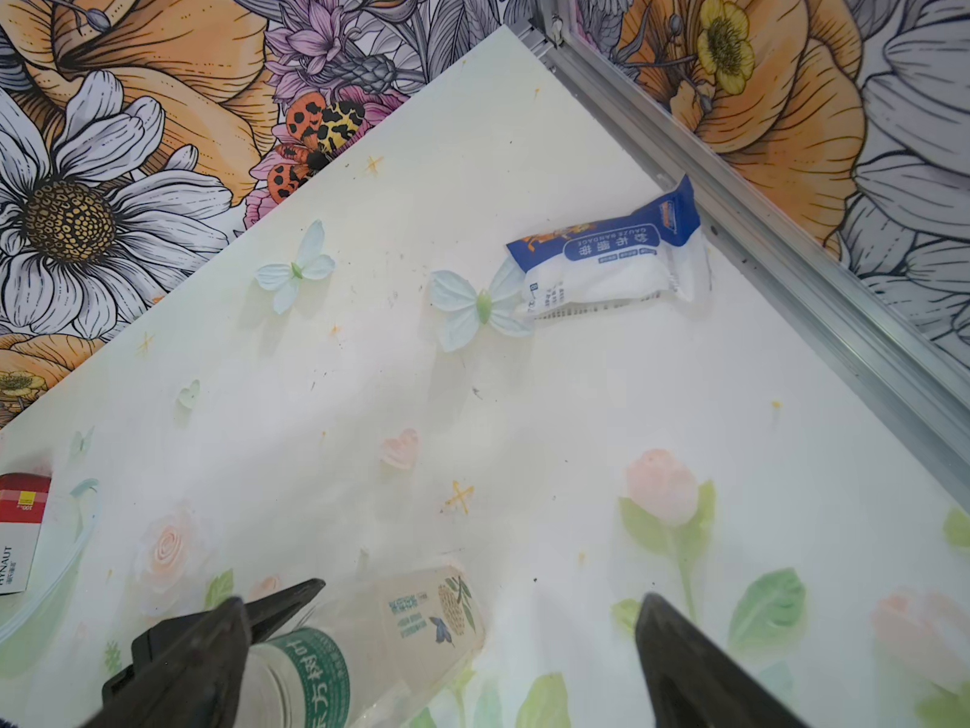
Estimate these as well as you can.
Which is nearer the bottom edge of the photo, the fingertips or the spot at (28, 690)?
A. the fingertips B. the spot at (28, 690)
B. the spot at (28, 690)
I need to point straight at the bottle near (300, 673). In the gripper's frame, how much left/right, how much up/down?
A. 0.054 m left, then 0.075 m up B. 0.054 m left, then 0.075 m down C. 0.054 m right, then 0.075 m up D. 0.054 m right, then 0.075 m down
B. 0.054 m left, then 0.075 m down
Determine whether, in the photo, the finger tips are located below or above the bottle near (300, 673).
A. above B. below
A. above
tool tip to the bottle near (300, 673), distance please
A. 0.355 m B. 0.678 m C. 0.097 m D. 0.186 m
C. 0.097 m
